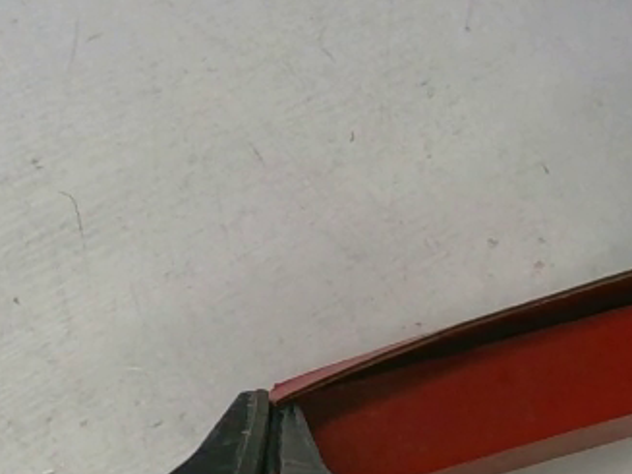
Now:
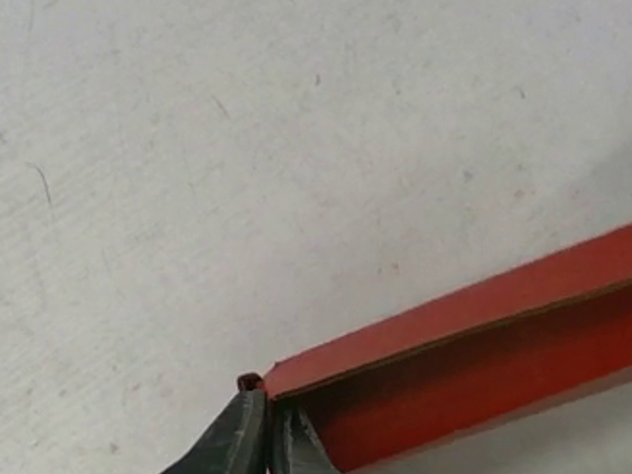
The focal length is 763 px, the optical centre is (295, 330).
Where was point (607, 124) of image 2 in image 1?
[624, 206]
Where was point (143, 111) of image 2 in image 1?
[180, 151]
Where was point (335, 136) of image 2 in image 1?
[366, 193]
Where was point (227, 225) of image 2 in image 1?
[257, 270]
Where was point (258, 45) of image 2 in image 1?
[296, 98]
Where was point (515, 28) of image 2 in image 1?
[541, 106]
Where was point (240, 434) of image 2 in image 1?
on the gripper
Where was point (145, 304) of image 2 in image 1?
[172, 342]
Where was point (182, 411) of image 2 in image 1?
hidden
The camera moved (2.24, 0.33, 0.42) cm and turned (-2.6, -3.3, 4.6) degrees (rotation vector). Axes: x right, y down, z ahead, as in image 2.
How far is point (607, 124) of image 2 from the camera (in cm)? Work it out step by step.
In image 1: (624, 206)
Lens distortion: small
Corrected for the turn = (624, 206) rotated by (2.6, 3.3, -4.6) degrees = (668, 137)
Shift in x = 668 - 607 = 61 px
Pixels from centre = 668 - 295 = 373 px
Depth = (focal length * move right - pixels from centre * move ahead) / shift = (763 * 2.24 - 373 * 0.42) / 61 = (1709.12 - 156.66) / 61 = 1552.46 / 61 = 25.5 cm
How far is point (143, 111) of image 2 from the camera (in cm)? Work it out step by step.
In image 1: (180, 151)
Lens distortion: small
Corrected for the turn = (180, 151) rotated by (2.6, 3.3, -4.6) degrees = (208, 124)
Shift in x = 208 - 143 = 65 px
Pixels from centre = 208 - 295 = -87 px
Depth = (focal length * move right - pixels from centre * move ahead) / shift = (763 * 2.24 - (-87) * 0.42) / 65 = (1709.12 - (-36.54)) / 65 = 1745.66 / 65 = 26.9 cm
